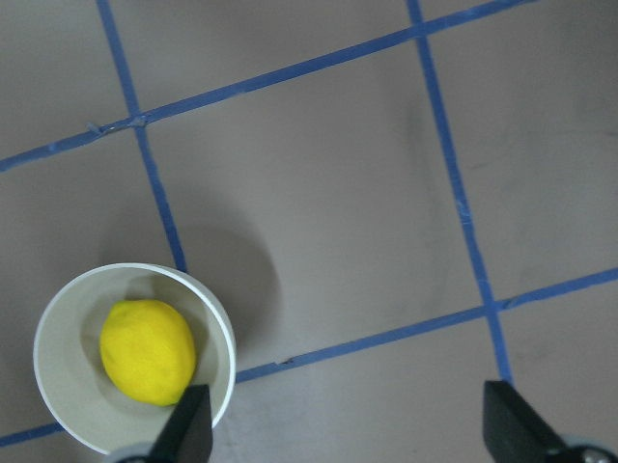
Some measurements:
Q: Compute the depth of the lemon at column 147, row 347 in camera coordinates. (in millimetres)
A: 352 mm or so.
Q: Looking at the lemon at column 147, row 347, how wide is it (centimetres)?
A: I'd put it at 7.4 cm.
